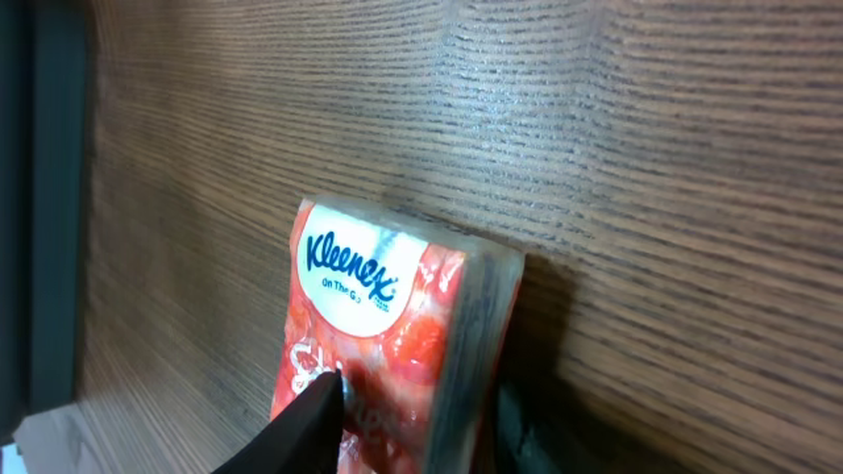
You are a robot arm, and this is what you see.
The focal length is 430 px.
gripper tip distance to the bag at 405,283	1.1 inches.
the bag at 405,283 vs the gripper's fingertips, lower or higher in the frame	Higher.
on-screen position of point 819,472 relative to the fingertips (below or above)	Below.
